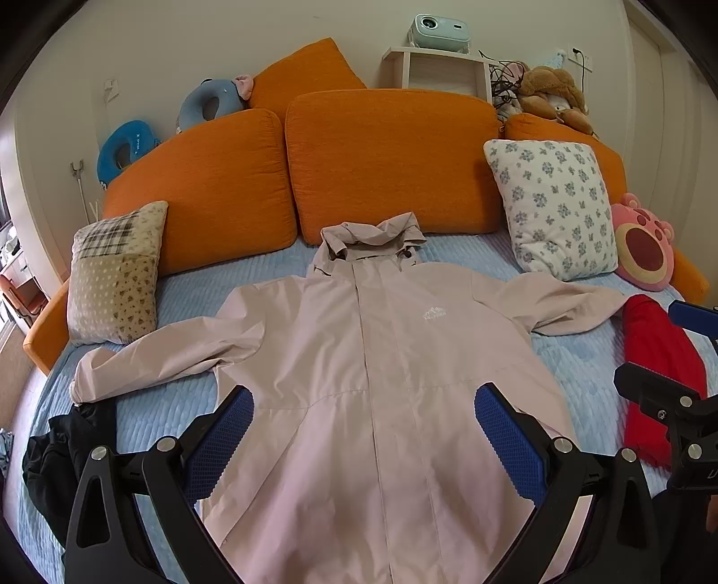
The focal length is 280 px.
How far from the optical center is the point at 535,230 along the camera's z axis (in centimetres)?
53.2

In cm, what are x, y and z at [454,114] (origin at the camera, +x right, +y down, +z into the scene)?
(22.7, -49.1, 54.4)

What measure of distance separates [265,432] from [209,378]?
16.3cm

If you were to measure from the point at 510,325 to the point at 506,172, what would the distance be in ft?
1.206

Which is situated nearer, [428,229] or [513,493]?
[513,493]

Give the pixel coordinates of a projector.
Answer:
(437, 29)

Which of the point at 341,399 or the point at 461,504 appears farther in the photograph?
the point at 341,399

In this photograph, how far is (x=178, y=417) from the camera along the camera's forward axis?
1.206ft

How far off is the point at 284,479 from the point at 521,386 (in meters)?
0.351

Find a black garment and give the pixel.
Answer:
(59,454)

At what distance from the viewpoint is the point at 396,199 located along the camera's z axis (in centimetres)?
63.5

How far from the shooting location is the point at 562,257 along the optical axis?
1.710 ft

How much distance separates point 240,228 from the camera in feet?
2.105

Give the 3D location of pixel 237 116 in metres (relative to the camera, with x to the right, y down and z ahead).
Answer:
(-0.317, -0.491, 0.522)

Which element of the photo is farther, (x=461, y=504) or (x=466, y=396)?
(x=466, y=396)

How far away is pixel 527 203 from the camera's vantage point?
1.712ft

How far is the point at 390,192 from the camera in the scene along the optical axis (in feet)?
2.053

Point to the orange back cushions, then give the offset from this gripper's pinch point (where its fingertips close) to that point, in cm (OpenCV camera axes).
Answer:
[390,157], offset (6.4, -39.7, 45.4)

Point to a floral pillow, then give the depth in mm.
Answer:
[557,207], 493 mm

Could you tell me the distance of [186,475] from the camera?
62 millimetres

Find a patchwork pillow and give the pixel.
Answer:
(114, 274)

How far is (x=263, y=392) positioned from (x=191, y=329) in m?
0.223

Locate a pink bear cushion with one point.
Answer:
(644, 245)
